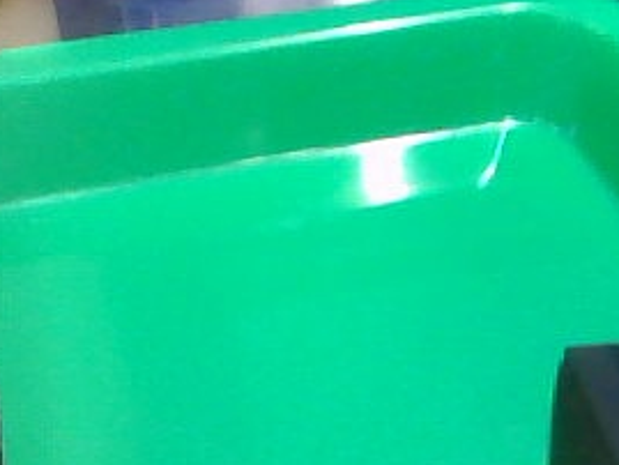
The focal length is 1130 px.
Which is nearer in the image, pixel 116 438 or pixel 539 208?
pixel 116 438

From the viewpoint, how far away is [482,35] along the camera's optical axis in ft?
0.945

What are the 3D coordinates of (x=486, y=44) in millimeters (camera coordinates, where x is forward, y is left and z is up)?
(289, -45, 48)

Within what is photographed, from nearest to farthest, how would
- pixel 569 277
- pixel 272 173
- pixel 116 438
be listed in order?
pixel 116 438 → pixel 569 277 → pixel 272 173

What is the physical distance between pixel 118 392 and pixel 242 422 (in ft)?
0.087

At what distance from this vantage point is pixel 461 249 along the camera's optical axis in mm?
266

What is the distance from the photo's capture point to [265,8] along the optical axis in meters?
0.346

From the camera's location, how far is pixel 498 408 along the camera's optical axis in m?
0.234

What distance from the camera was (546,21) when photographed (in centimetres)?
28.6

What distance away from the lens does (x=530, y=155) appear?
11.42 inches

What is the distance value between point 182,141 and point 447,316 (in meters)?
0.079

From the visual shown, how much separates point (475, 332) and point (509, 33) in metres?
0.084

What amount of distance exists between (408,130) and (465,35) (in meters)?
0.028

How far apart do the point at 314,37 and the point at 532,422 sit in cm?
10.6

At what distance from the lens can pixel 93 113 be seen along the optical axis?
0.270 metres

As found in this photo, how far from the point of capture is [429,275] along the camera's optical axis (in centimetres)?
26.0

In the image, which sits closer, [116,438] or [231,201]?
[116,438]

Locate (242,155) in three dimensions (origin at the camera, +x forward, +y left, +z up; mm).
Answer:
(286, 17, 19)

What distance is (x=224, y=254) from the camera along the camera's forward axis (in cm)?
26.4

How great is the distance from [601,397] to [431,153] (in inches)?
7.52

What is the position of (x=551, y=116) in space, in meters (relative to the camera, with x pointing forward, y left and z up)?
(0.294, -0.062, 0.030)

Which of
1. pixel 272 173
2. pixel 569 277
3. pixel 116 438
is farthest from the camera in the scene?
pixel 272 173

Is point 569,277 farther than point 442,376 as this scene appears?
Yes
